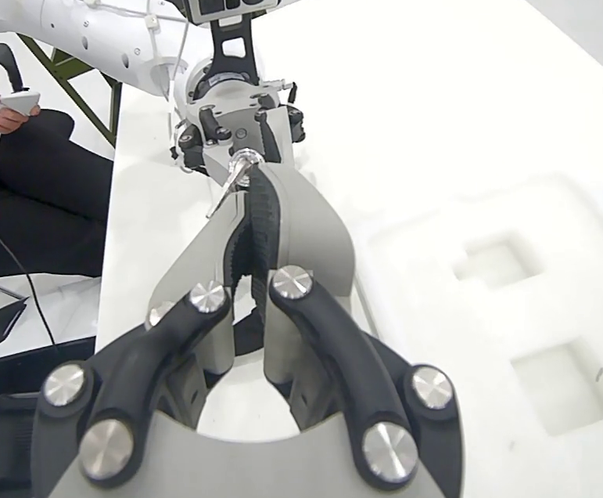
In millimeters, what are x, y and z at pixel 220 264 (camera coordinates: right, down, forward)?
(-21, 4, 95)

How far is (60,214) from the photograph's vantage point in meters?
0.693

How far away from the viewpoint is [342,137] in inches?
16.79

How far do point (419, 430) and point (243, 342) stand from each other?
0.284 m

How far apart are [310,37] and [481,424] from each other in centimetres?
51.4

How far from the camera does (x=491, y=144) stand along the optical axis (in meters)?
0.377

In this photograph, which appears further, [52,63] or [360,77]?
[52,63]

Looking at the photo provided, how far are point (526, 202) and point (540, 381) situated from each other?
0.134 meters

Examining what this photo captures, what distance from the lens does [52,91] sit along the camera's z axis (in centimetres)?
170.6

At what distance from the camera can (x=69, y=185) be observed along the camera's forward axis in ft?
2.284

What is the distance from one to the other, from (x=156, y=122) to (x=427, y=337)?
1.542 ft

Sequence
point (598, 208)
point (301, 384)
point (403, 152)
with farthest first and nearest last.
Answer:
point (403, 152) → point (598, 208) → point (301, 384)

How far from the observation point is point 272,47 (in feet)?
1.760

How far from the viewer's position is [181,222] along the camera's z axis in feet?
1.418

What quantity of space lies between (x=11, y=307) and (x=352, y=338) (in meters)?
0.924

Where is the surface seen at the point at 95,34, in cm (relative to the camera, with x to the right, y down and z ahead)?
(-21.1, -21.6, 33.1)

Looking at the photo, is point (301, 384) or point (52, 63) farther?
point (52, 63)

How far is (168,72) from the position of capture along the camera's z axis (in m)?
0.341

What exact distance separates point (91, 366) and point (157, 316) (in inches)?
0.62

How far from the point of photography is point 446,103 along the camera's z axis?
0.412 m

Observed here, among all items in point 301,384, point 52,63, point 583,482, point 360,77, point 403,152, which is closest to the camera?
point 301,384

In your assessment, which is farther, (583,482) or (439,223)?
(439,223)

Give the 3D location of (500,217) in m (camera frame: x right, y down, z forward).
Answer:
(0.159, -0.026, 0.311)
